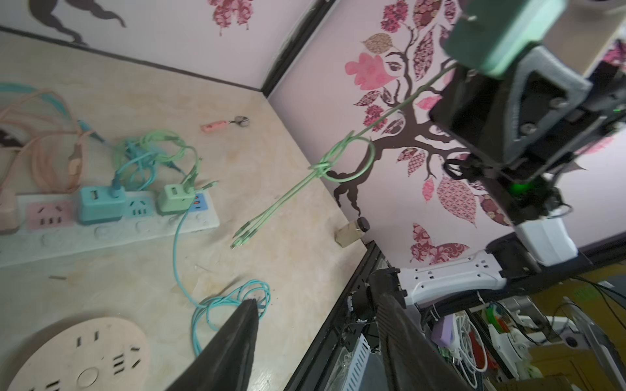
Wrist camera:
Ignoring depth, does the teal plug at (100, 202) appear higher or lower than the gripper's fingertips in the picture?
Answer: higher
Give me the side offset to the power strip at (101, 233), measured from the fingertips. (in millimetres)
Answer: left 273 millimetres
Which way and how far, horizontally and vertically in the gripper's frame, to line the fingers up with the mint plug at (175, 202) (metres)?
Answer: left 0.212 metres / down 0.081 metres
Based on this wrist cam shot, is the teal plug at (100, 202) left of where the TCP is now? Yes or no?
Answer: yes
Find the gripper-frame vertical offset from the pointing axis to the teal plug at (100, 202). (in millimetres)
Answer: down 43 millimetres
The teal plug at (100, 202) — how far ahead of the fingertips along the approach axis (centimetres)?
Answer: 16.0 centimetres
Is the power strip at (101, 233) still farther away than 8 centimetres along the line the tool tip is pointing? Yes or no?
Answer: yes
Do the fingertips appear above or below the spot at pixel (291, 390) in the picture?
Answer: above
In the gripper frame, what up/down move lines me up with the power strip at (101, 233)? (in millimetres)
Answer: down 87 millimetres
